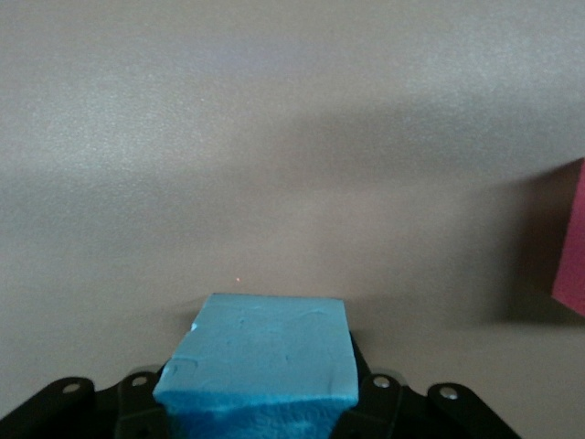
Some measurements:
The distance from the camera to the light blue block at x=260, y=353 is 113 millimeters.
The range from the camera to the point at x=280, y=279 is 153 millimeters.
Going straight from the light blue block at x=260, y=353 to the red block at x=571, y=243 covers 131 millimeters.
